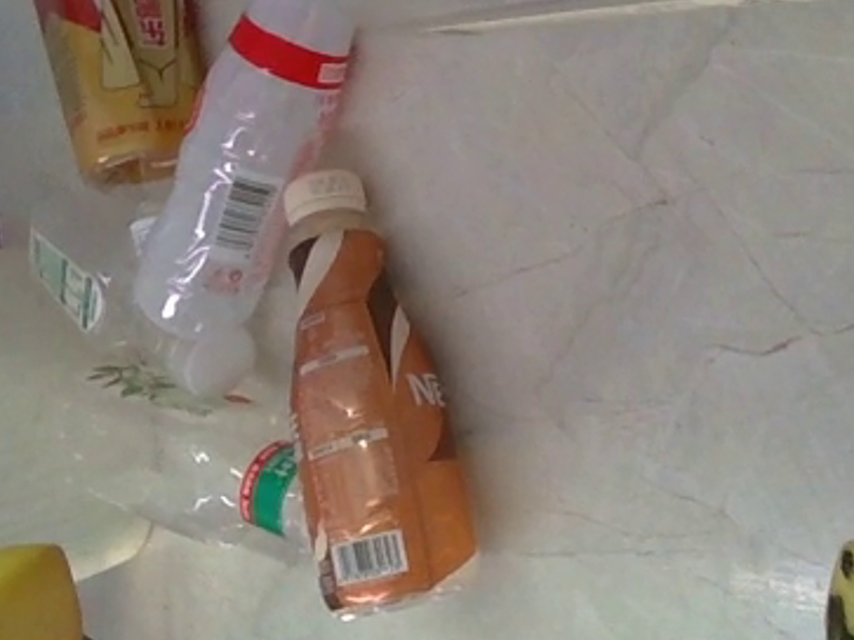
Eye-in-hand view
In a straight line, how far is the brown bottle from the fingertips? That's about 0.232 meters.
